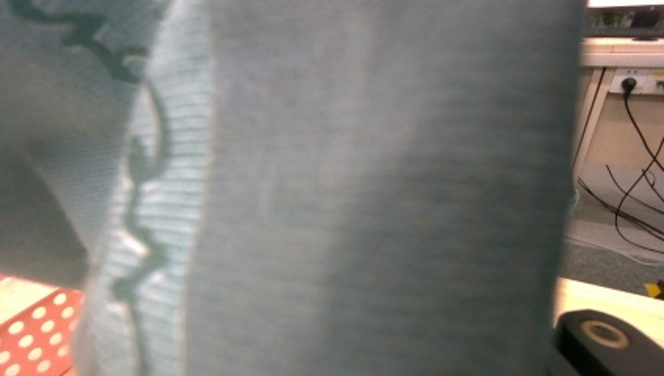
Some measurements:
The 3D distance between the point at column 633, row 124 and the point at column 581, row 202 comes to 0.55 meters.
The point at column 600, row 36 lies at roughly 1.29 meters from the camera.
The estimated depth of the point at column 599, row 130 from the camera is 1.25 meters.
